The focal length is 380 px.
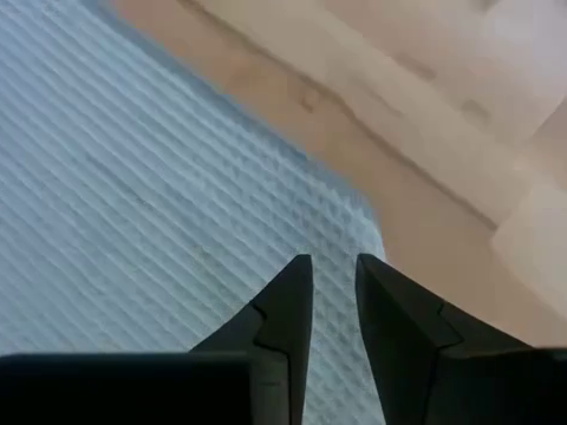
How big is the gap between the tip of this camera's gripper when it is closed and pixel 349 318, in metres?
0.072

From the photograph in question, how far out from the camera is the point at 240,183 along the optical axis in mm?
189

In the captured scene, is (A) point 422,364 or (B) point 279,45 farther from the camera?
(B) point 279,45

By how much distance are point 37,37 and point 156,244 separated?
137 mm

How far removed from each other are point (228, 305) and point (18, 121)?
0.150m

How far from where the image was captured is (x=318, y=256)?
17.8 cm

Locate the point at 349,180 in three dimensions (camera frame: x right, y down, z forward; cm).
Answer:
(3.1, -1.5, 18.2)

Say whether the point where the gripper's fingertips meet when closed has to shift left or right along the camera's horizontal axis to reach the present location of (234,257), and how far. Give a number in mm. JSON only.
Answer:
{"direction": "left", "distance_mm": 39}

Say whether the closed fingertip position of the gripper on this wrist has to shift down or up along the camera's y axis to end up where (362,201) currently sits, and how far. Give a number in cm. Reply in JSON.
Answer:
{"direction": "up", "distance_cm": 2.4}

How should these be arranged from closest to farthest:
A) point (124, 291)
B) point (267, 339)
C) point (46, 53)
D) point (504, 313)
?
point (267, 339) → point (504, 313) → point (124, 291) → point (46, 53)

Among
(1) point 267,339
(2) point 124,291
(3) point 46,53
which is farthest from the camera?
(3) point 46,53

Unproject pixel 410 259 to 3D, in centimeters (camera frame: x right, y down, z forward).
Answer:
(5.8, 2.1, 17.3)

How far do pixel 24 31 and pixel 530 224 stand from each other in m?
0.281

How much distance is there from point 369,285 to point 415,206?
9.7 cm

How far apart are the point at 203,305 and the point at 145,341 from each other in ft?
0.106

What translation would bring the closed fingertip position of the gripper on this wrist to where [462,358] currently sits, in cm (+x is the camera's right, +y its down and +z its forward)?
(0.9, 0.2, -5.7)

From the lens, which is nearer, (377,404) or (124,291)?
(377,404)

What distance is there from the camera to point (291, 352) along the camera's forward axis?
6.2 cm

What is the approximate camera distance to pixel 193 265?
0.186 m

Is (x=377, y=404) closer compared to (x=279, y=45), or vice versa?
(x=377, y=404)

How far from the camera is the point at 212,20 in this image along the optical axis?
0.204 m

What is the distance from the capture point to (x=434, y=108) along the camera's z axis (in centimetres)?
18.1

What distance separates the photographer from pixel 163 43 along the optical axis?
20.5cm

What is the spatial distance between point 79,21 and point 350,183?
0.172m

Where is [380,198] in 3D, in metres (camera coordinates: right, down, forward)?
(0.046, -0.006, 0.179)

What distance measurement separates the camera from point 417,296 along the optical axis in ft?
0.251

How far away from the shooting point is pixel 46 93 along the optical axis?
210 mm
